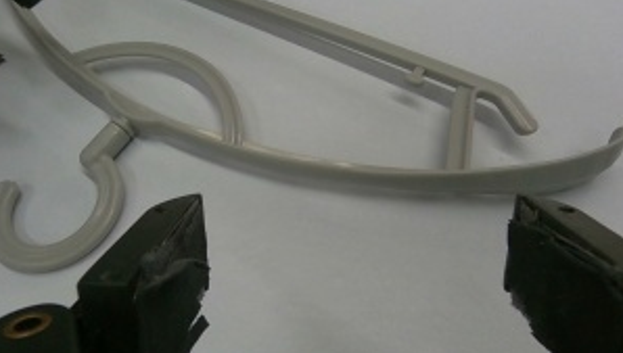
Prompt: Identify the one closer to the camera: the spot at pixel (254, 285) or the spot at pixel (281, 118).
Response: the spot at pixel (254, 285)

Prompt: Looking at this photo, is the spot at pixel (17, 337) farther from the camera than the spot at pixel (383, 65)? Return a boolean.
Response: false

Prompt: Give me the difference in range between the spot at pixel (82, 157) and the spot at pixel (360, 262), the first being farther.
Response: 3.2cm

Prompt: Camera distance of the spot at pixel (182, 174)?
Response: 21.7cm

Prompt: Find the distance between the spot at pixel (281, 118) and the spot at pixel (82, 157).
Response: 9.8cm

